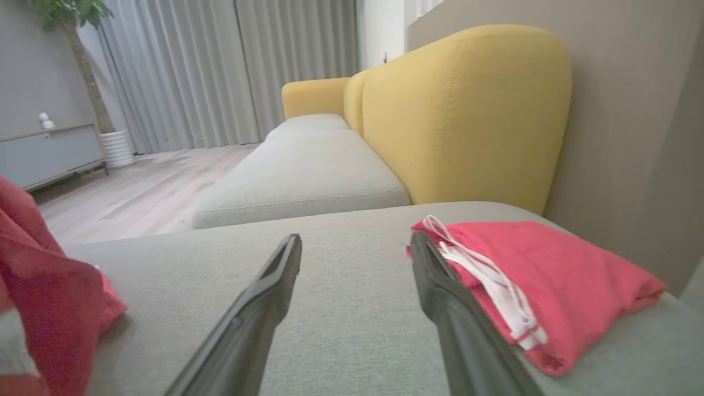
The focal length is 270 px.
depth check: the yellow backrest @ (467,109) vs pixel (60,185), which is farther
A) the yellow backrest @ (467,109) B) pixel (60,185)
B)
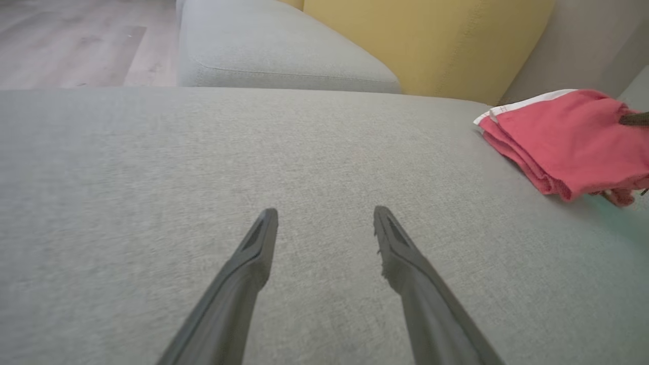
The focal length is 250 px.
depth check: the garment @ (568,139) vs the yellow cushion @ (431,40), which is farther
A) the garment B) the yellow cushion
B)
